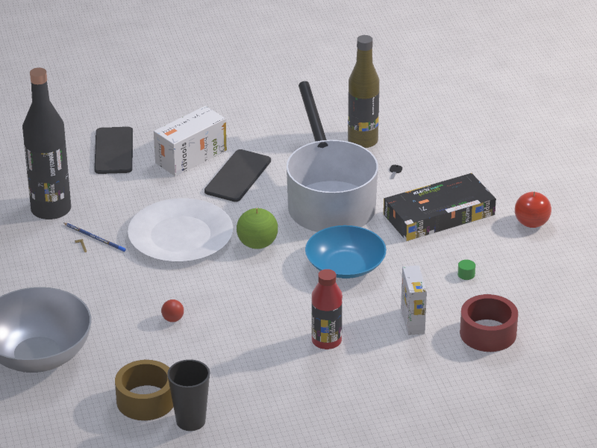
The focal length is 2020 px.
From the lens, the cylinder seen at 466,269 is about 11.9ft away.
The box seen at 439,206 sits 12.3ft from the camera.
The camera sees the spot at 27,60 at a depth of 13.8ft.
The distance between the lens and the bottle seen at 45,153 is 12.1ft.
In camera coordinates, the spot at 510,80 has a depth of 13.6ft.
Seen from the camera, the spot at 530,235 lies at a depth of 12.2ft.
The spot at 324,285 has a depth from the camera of 11.2ft.
